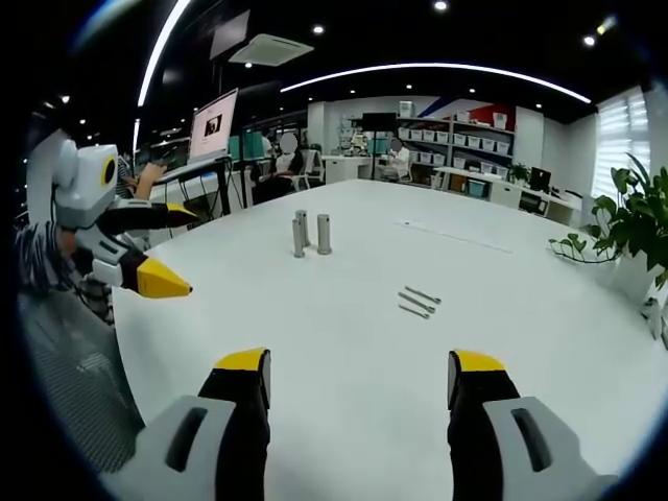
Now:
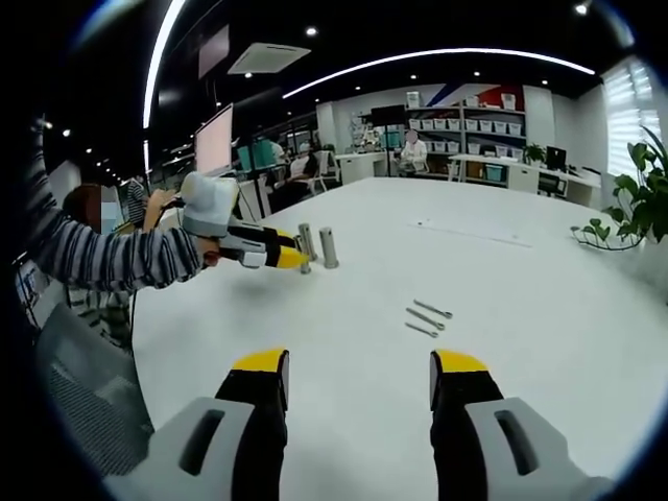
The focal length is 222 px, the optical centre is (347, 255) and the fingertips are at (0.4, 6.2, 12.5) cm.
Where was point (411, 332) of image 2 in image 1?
[402, 313]
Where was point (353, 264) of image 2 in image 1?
[345, 252]
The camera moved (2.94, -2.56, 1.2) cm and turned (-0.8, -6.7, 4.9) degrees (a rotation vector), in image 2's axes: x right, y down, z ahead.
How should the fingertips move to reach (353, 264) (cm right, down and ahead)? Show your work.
Match in image 1: (345, 252)
Lens distortion: small
With the camera's turn undone = (345, 252) rotated by (0.8, 6.7, -4.9) degrees = (371, 248)
Shift in x = 371 - 353 = 18 px
Pixels from centre = 371 - 347 = 24 px
Depth = (focal length * move right - pixels from centre * move ahead) / shift = (222 * 2.94 - 24 * 1.2) / 18 = (652.68 - 28.8) / 18 = 623.88 / 18 = 34.7 cm
Right of the camera = (x - centre x) * depth / focal length = (353 - 347) * 34.7 / 222 = 0.9 cm
Down from the camera = (y - centre y) * depth / focal length = (264 - 255) * 34.7 / 222 = 1.4 cm
Offset = (right, down, depth) - fingertips = (0.9, 1.4, 34.7) - (0.4, 6.2, 12.5) = (0.5, -4.8, 22.2) cm
Would the fingertips close on that exact spot? no
